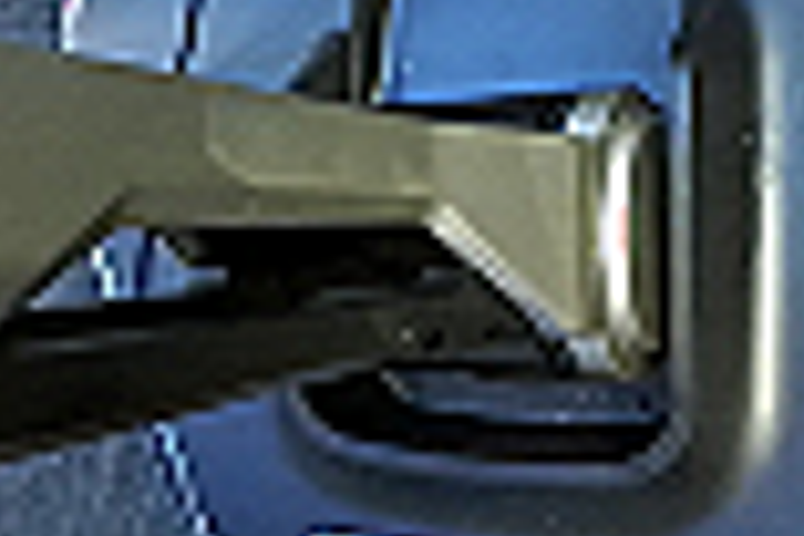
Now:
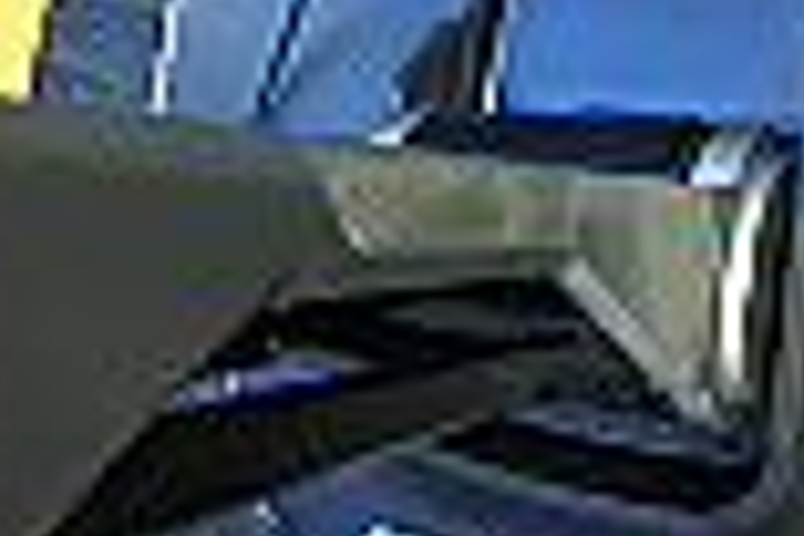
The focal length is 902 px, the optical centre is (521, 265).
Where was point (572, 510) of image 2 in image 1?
[496, 482]
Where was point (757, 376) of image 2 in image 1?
[655, 326]
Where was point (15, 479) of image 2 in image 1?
out of view
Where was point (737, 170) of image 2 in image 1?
[602, 124]
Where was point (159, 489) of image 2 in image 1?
[19, 405]
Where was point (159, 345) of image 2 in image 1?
out of view
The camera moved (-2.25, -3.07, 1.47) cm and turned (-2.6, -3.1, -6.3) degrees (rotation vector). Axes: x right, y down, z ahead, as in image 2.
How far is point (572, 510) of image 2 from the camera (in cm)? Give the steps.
Same point in image 1: (496, 482)
Lens distortion: small
With the camera's turn undone = (496, 482) rotated by (2.6, 3.1, 6.3) degrees = (524, 438)
Shift in y = 438 − 510 = -72 px
Pixels from centre = 438 − 265 = 173 px
Depth = (focal length × move down − pixels from centre × move ahead) / shift = (902 × (-3.07) − 173 × 1.47) / (-72) = (-2769.14 − 254.31) / (-72) = -3023.45 / (-72) = 42.0 cm
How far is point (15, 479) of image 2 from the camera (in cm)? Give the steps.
Same point in image 1: out of view, so can't triangulate
Estimated depth ≈ 12.5 cm
